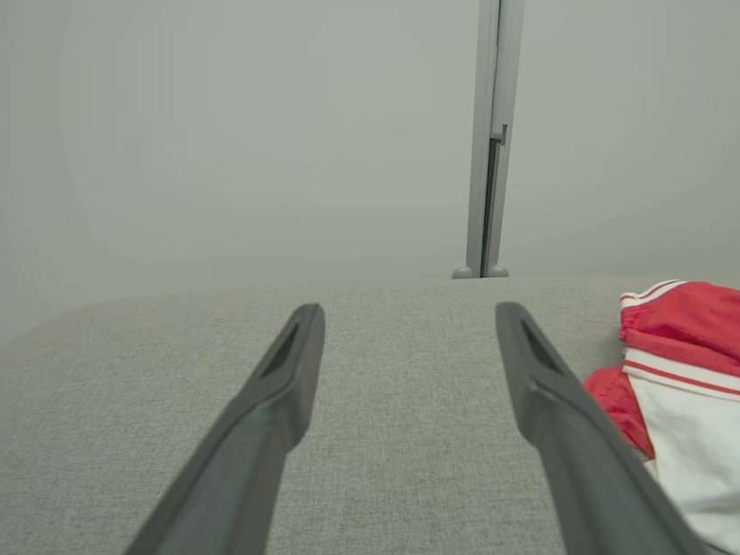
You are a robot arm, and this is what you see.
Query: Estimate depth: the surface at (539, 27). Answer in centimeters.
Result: 67.3 centimeters.
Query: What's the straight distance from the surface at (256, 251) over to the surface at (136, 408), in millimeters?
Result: 542 millimeters.
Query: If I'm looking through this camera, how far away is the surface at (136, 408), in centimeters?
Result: 31.9 centimeters.
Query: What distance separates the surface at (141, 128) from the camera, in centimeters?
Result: 74.9 centimeters.
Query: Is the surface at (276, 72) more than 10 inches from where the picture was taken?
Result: Yes.
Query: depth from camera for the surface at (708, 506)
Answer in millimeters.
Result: 196 millimeters.
